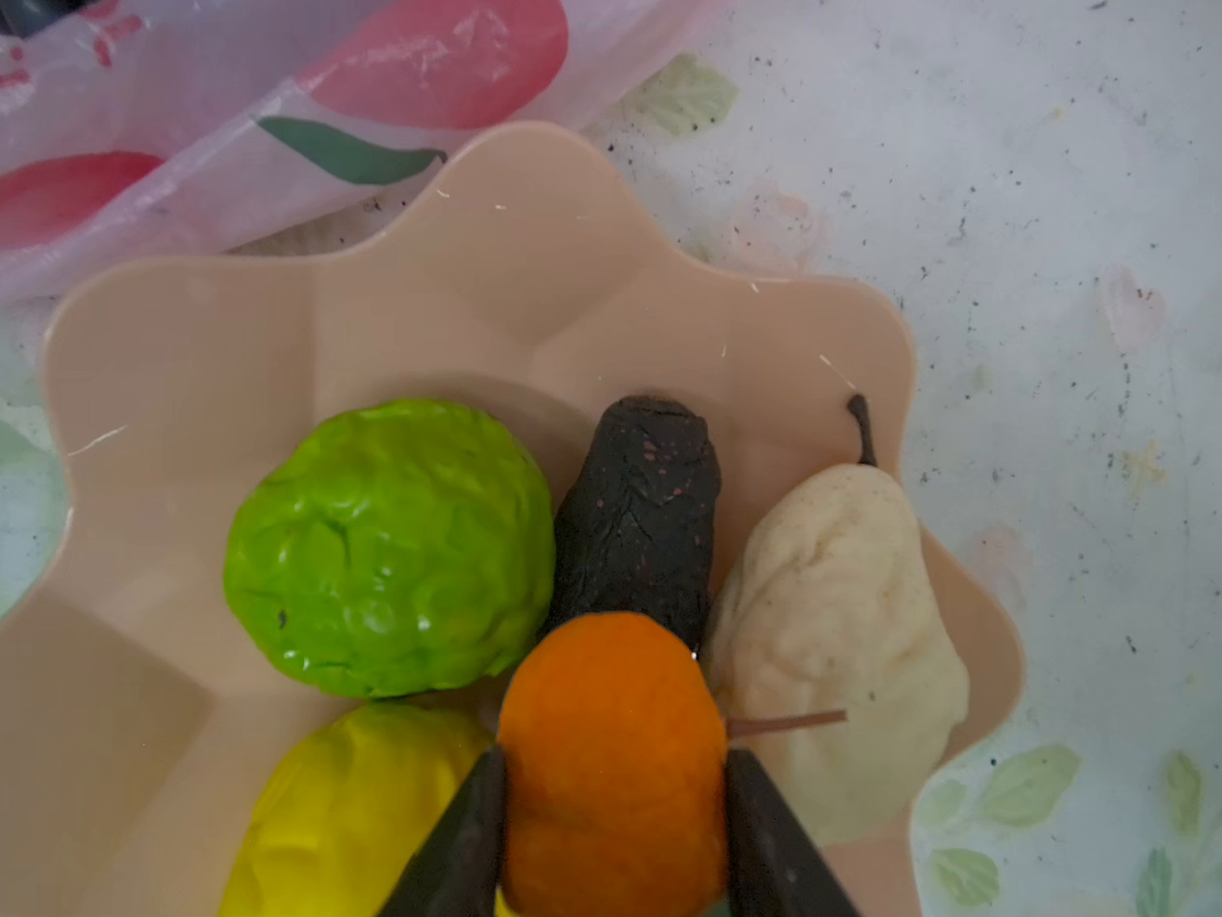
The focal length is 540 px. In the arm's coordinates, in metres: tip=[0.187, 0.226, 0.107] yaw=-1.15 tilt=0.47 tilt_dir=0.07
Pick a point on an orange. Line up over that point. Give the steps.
Orange: at (612, 695)
Spot straight below the gripper: (608, 783)
Error right in the image ≈ 0.000 m
Error up in the image ≈ 0.017 m
Image right, in the arm's axes = (cos(yaw), sin(yaw)) = (cos(-1.15), sin(-1.15)) = (0.408, -0.913)
Image up, in the arm's axes = (-sin(yaw), cos(yaw)) = (0.913, 0.408)
Move = error right × image right + error up × image up = 0.000 × (0.408, -0.913) + 0.017 × (0.913, 0.408) = (0.016, 0.007) m
Target = tip + move = (0.187, 0.226) + (0.016, 0.007) = (0.203, 0.233) m
Distance to move = √(0.016² + 0.007²) = 0.017 m
Already lined up (within 0.02 m)? 0.017 < 0.02, so yes
